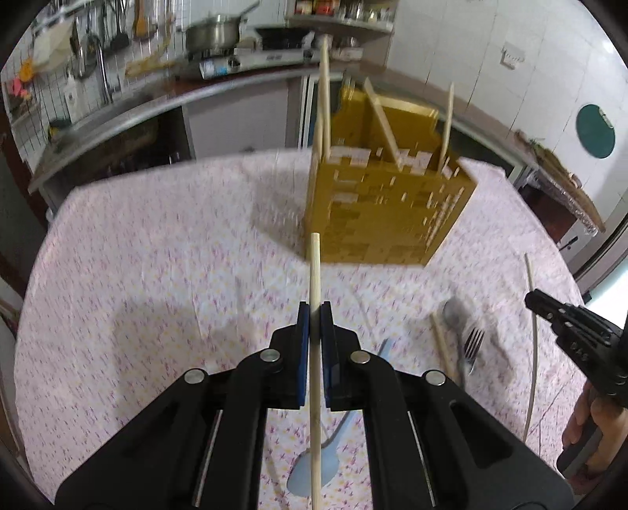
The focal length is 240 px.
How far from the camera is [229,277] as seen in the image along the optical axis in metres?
0.241

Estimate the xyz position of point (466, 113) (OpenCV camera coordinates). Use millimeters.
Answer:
(737, -665, 863)

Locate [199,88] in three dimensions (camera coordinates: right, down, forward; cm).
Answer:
(-39.9, -56.5, 64.0)

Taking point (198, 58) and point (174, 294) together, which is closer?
point (174, 294)

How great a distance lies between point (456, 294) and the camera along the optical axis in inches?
10.14

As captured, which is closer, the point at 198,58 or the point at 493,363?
the point at 493,363

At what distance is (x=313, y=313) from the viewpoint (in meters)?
0.117

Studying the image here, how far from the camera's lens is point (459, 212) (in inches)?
8.28

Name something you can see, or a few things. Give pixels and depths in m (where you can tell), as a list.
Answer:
- fork (473, 348): 0.213 m
- metal spoon (455, 314): 0.241 m
- wooden chopstick (314, 274): 0.129 m
- light blue plastic spoon (300, 476)
- table (137, 243): 0.249 m

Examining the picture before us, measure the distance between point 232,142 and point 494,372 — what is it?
1.144 metres

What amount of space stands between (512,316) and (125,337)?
0.469 metres

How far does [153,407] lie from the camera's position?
47mm

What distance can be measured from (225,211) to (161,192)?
125 mm

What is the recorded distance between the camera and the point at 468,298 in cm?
25.5

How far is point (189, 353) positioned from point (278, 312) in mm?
96

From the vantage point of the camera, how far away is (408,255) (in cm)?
26.2

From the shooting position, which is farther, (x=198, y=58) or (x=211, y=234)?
(x=198, y=58)

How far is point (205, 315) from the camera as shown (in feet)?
0.696
